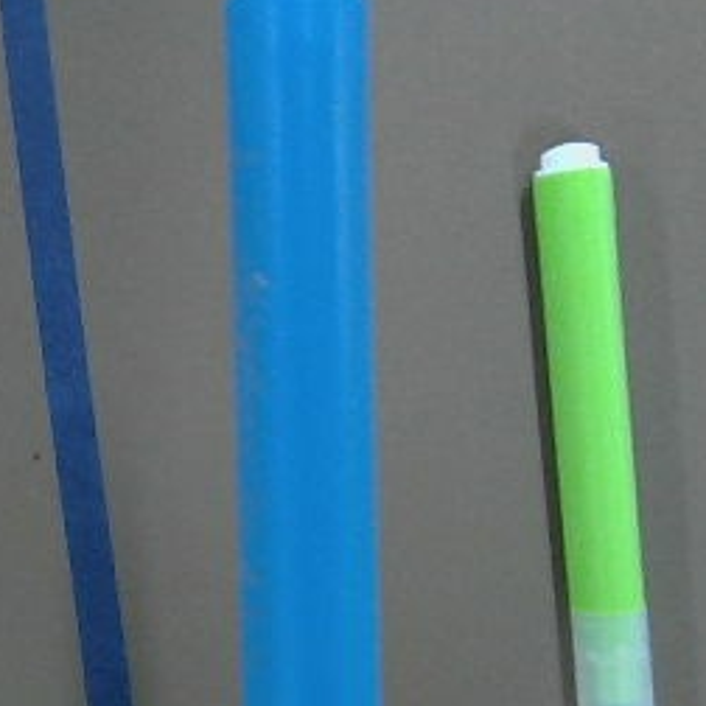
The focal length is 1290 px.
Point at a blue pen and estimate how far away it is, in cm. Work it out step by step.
Position in the image: (295, 7)
Edges: (243, 497), (377, 494)
Size in the image = sqrt((377 - 243)^2 + (497 - 494)^2) = 134 px
True size ≈ 1.3 cm
Distance = focal length * true size / size in the image = 1290 * 1.3 / 134 = 12.5 cm
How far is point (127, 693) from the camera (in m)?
0.285
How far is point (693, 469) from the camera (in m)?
0.274
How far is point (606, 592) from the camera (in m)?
0.264
